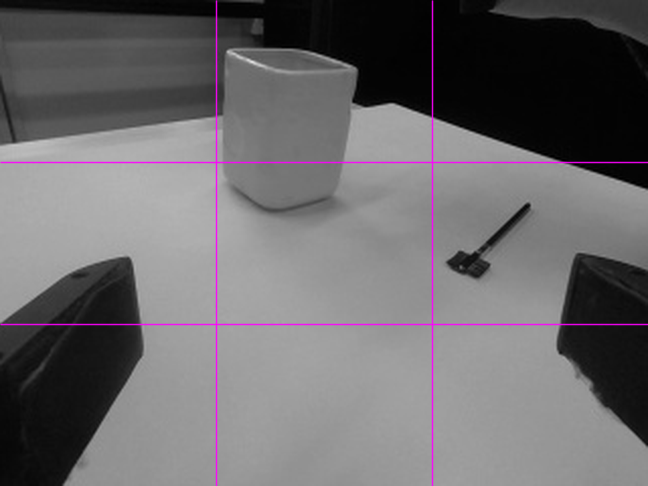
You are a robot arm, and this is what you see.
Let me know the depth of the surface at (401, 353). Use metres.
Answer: ~0.240 meters
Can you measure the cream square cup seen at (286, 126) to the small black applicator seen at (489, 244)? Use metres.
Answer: ~0.182 meters
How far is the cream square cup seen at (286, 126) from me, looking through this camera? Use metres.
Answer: ~0.311 meters
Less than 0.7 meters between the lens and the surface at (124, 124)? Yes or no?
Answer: No
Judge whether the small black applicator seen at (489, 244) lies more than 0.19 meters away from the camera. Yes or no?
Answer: Yes
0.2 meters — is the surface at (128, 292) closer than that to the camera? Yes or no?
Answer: Yes
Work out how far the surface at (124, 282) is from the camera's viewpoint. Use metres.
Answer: ~0.079 meters
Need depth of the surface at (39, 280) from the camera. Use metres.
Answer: ~0.247 meters
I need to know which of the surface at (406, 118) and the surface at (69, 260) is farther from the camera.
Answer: The surface at (406, 118)
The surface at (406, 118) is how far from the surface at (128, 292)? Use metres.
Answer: ~0.624 meters
